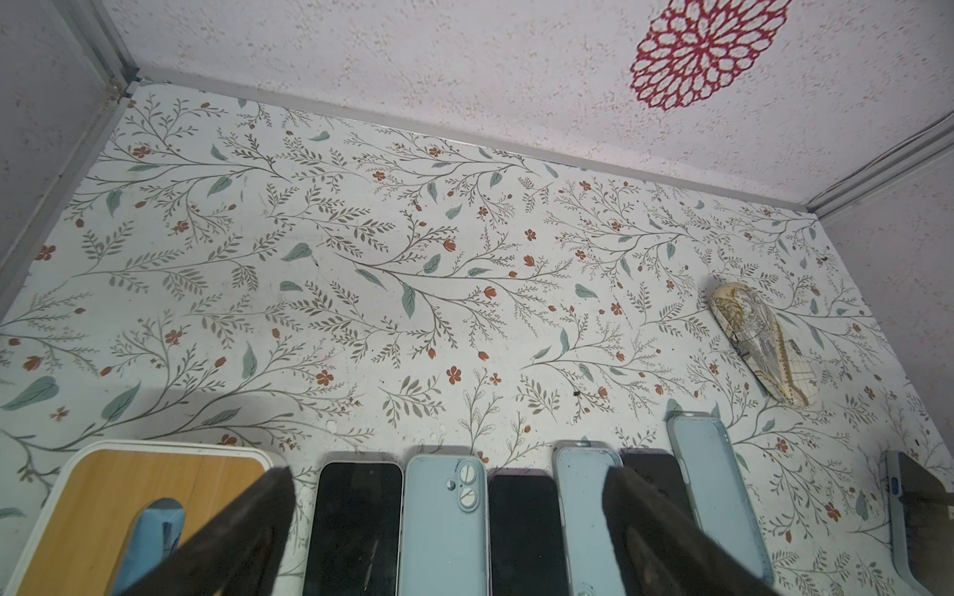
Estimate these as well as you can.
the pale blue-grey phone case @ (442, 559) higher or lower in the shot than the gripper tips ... lower
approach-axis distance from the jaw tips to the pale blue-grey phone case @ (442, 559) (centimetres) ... 9.0
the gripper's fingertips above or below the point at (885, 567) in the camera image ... above
